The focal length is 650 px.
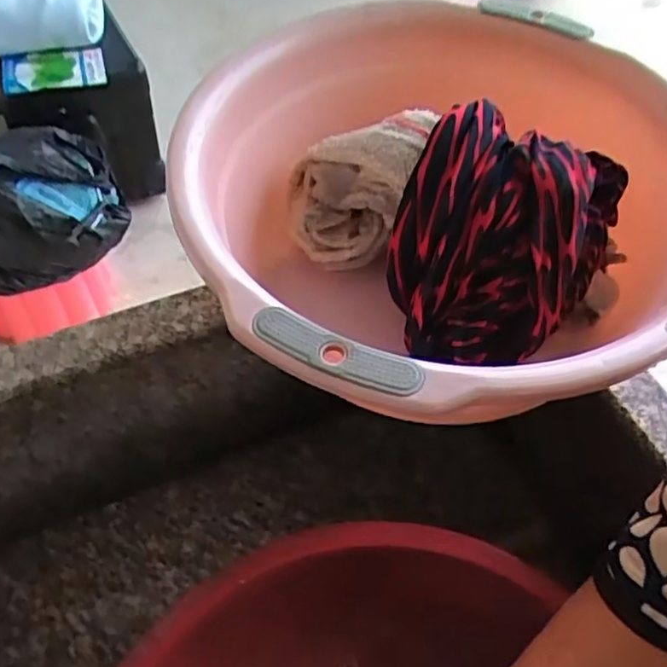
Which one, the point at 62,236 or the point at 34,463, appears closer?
the point at 34,463

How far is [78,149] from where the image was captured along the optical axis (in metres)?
1.217

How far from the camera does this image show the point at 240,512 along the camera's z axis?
0.584 metres

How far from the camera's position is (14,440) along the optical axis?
46.9cm

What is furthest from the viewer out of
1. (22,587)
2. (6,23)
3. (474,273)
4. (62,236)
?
(6,23)

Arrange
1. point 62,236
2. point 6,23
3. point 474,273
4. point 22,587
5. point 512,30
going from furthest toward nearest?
point 6,23
point 62,236
point 22,587
point 512,30
point 474,273

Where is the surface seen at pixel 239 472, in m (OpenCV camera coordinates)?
(-0.088, 0.131, 0.606)

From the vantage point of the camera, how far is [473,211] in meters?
0.388

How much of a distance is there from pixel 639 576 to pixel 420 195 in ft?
0.783

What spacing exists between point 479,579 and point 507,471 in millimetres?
125

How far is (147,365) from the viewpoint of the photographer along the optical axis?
18.30 inches

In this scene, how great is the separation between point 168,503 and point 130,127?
0.963 m

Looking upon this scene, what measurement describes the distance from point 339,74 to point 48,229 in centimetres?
77.7

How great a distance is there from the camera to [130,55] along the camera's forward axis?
4.295 ft

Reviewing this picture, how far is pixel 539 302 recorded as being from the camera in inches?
15.59

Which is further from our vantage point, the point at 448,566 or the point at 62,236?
the point at 62,236

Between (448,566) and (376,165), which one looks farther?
(448,566)

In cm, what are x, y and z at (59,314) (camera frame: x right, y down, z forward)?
(-51.4, -3.5, 124.2)

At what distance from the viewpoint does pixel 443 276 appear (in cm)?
40.3

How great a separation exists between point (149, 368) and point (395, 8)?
0.315m

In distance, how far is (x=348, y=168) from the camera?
43.7 centimetres

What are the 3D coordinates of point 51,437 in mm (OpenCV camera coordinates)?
(-209, 78, 486)

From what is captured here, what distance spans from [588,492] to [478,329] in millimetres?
218
